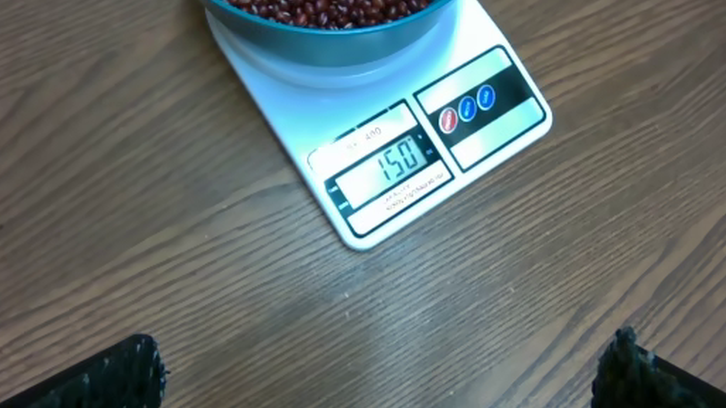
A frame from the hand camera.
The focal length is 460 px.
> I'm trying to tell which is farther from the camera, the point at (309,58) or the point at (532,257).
point at (532,257)
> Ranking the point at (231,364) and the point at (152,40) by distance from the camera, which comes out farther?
point at (152,40)
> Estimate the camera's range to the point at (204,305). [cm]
25.9
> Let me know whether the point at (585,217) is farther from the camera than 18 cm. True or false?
true
